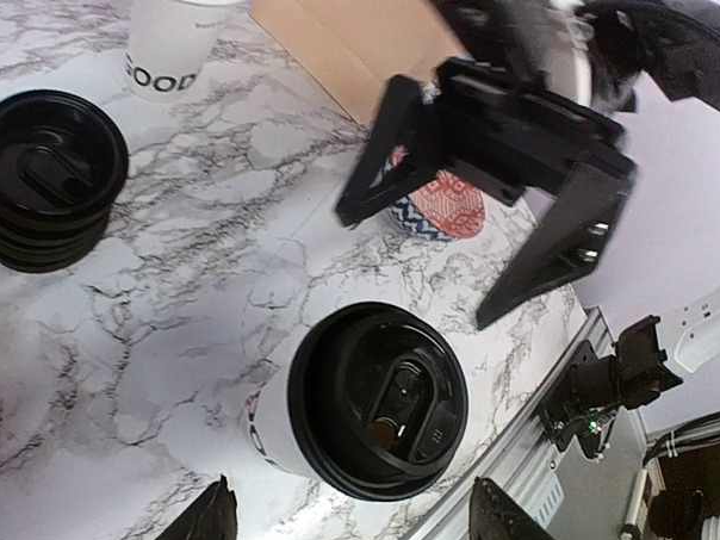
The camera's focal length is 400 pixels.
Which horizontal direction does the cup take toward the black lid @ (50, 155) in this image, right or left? Left
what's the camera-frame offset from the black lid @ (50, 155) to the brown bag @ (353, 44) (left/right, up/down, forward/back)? 16.7 centimetres to the right, 18.2 centimetres up, 19.3 centimetres forward
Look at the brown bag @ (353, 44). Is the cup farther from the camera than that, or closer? Closer
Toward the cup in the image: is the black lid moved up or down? Down
